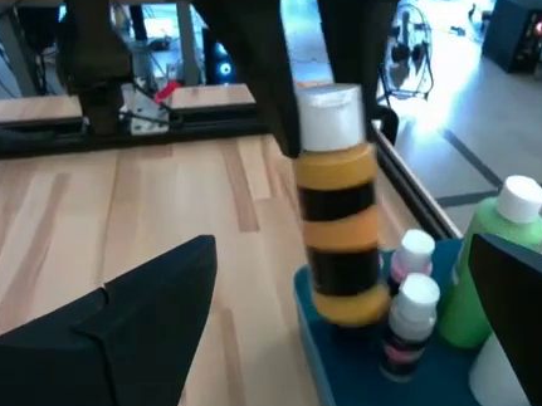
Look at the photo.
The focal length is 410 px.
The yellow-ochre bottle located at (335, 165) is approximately 1.1 in in width.
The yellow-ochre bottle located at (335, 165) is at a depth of 5.9 in.
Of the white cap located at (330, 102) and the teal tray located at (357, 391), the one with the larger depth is the teal tray.
